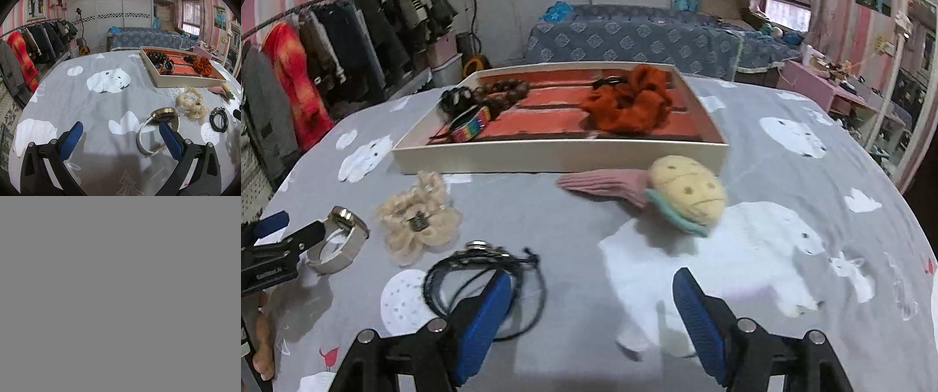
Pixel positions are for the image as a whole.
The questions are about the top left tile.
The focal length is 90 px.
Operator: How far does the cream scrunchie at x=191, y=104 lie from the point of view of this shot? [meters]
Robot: The camera is 0.13 meters from the cream scrunchie at x=191, y=104.
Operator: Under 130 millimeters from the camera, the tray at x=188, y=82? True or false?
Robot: false
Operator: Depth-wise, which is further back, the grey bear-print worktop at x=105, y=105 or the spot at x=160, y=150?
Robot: That would be the grey bear-print worktop at x=105, y=105.
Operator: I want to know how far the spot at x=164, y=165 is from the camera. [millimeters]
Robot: Estimated at 92 millimeters.
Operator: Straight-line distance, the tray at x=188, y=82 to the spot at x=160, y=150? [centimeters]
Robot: Estimated: 18 centimeters.
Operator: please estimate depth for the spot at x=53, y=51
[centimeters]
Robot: The camera is 112 centimeters from the spot at x=53, y=51.
